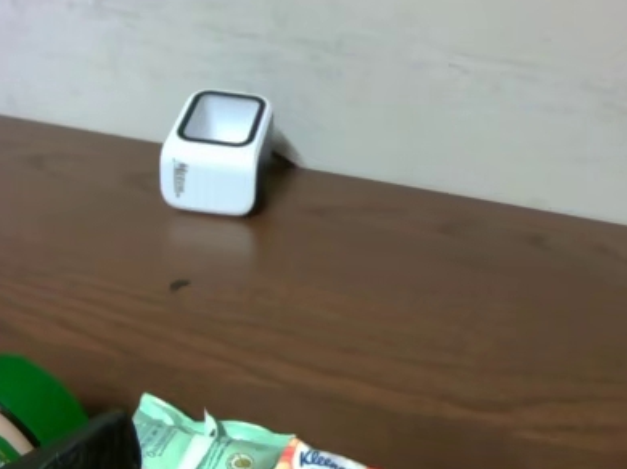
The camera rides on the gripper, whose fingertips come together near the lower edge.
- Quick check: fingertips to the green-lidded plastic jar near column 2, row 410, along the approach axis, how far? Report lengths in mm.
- 95 mm
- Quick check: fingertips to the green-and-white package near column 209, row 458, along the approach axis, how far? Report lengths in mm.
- 104 mm
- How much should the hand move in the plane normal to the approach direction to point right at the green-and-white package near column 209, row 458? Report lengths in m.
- left 0.083 m, then down 0.107 m
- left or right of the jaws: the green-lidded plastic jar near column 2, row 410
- left
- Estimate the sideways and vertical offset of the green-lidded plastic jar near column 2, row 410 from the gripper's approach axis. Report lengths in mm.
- left 161 mm, then down 72 mm
